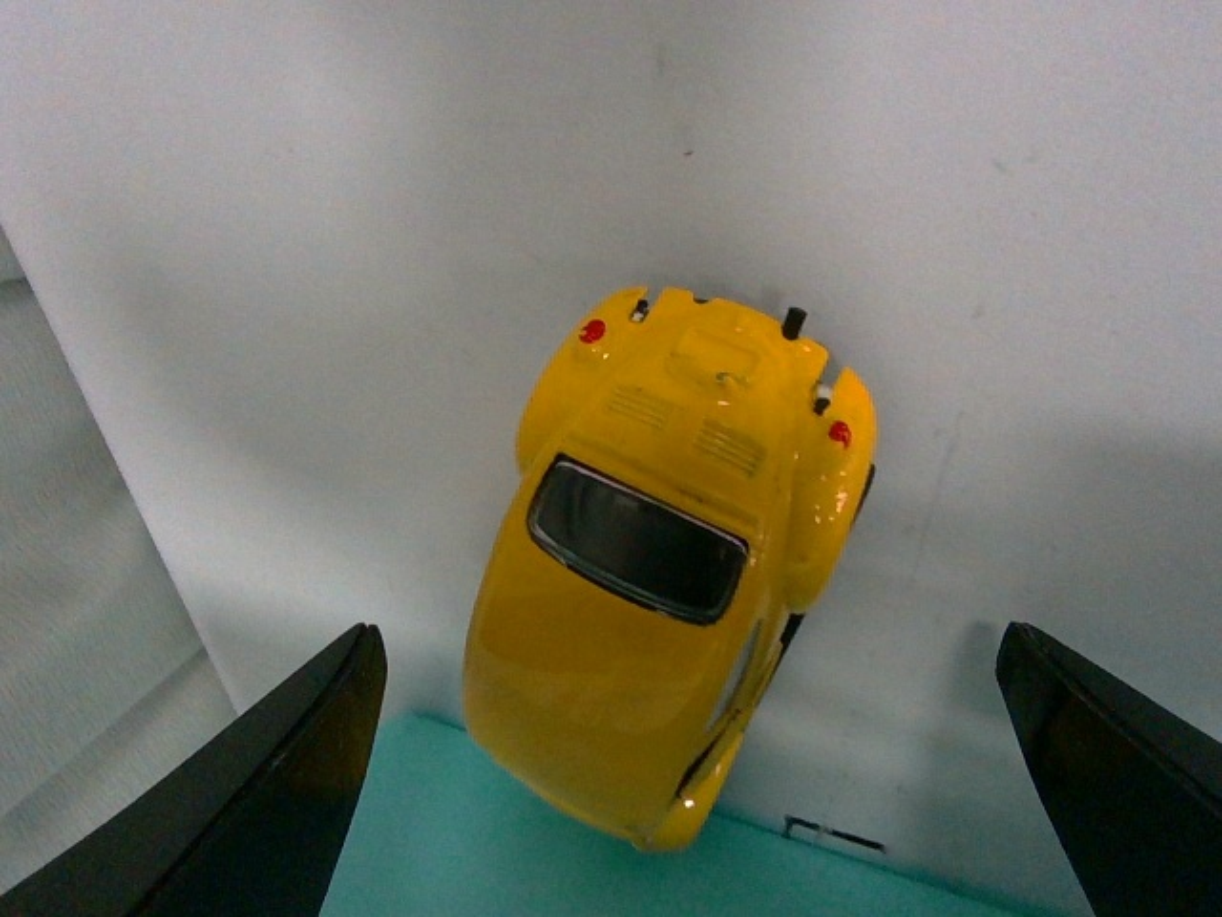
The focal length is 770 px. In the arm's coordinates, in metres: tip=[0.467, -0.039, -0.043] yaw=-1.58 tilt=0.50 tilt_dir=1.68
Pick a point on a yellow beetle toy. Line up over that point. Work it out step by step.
Yellow beetle toy: at (673, 562)
Spot straight below the gripper: (677, 630)
Offset right in the picture: about 0.003 m
Offset up in the picture: about 0.021 m
Picture right, in the arm's axes = (cos(yaw), sin(yaw)) = (cos(-1.58), sin(-1.58)) = (-0.009, -1.000)
Picture up, in the arm's axes = (-sin(yaw), cos(yaw)) = (1.000, -0.009)
Move = offset right * picture right + offset up * picture up = 0.003 * (-0.009, -1.000) + 0.021 * (1.000, -0.009) = (0.021, -0.003) m
Target = tip + move = (0.467, -0.039) + (0.021, -0.003) = (0.488, -0.042) m
Distance to move = sqrt(0.021^2 + (-0.003)^2) = 0.021 m
Lined up already (within 0.02 m)? 0.021 >= 0.02, so no
